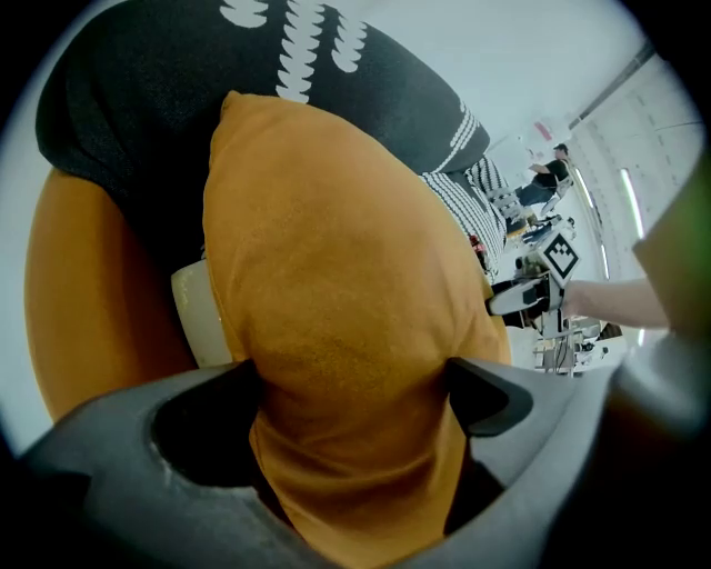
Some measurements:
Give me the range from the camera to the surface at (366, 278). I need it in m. 0.090 m
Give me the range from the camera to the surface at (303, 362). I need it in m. 0.069 m
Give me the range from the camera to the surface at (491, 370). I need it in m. 0.069 m
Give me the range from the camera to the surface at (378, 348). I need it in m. 0.077 m
